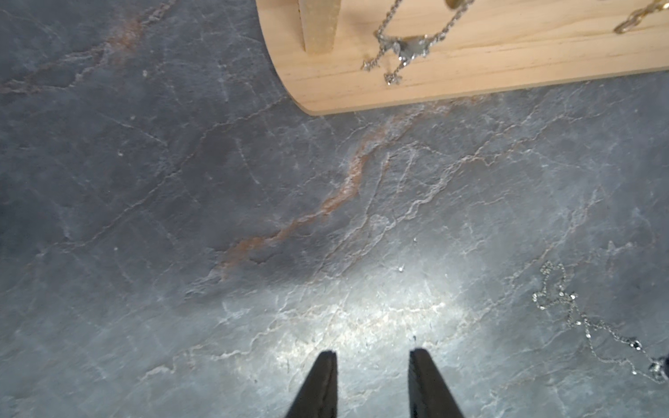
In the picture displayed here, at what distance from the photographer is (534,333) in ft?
0.547

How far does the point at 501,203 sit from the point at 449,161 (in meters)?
0.038

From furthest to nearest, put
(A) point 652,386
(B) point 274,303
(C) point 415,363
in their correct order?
(A) point 652,386
(B) point 274,303
(C) point 415,363

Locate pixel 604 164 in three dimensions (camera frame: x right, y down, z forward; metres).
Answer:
(0.160, -0.024, 0.159)

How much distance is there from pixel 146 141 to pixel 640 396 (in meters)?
0.318

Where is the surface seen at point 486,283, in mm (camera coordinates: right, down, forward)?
(86, 39, 161)

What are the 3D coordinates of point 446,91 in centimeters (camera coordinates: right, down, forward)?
(5.4, -5.3, 13.8)

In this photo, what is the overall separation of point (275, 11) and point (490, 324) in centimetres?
18.4

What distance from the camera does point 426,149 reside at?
0.151 metres

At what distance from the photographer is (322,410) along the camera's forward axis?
7.3cm

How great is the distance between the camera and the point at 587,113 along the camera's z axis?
0.155 m

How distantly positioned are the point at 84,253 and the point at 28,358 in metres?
0.048

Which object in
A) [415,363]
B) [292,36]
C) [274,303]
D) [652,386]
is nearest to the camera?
[415,363]

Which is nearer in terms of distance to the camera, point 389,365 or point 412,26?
point 412,26

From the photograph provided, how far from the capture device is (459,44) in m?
0.136

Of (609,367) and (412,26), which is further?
(609,367)

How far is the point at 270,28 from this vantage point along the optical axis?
12.9 centimetres

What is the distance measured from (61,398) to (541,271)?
0.245m

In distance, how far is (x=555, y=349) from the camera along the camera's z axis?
16.9 cm

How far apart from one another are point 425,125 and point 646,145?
0.142m

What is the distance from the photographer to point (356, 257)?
0.154 meters

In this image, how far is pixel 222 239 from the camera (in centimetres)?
14.8

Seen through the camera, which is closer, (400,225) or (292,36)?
(292,36)
